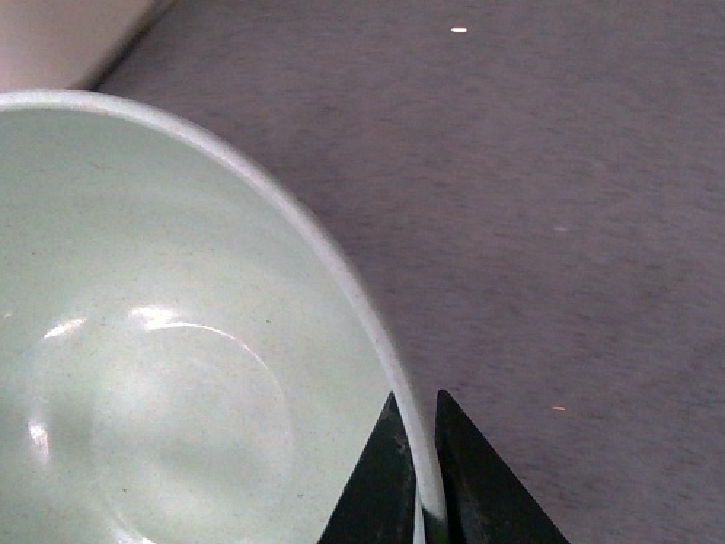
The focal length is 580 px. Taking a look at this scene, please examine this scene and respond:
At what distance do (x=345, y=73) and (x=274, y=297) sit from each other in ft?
0.974

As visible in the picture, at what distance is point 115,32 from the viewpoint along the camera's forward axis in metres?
0.367

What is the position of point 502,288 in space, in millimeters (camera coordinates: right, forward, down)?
(77, 321, 9)

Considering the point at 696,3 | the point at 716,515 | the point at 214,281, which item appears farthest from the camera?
the point at 696,3

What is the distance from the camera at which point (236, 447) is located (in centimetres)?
13.3

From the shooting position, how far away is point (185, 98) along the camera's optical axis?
38.2 cm

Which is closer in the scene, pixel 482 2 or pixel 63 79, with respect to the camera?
pixel 63 79

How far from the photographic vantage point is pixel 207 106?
1.241 feet

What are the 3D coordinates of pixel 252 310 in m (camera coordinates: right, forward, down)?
(-0.024, 0.128, 0.009)

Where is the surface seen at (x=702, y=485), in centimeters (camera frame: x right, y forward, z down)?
(16.2, 27.5, 10.2)

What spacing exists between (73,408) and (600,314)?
0.862ft

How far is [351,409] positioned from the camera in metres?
0.118

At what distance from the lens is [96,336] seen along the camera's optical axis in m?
0.141

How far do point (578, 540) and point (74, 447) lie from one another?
0.748 ft

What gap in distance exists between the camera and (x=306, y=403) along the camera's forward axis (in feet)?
0.416

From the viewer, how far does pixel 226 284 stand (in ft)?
0.420

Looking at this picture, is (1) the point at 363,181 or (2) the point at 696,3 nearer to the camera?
(1) the point at 363,181

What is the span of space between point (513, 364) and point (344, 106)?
193 mm

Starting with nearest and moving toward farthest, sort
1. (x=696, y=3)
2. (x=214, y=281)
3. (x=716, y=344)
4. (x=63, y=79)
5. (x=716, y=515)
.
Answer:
1. (x=214, y=281)
2. (x=716, y=515)
3. (x=716, y=344)
4. (x=63, y=79)
5. (x=696, y=3)

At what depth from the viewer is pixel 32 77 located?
34.1cm

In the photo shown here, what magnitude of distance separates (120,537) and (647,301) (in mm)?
280

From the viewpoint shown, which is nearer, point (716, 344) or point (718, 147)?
point (716, 344)

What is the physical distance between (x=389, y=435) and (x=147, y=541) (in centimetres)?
8.9
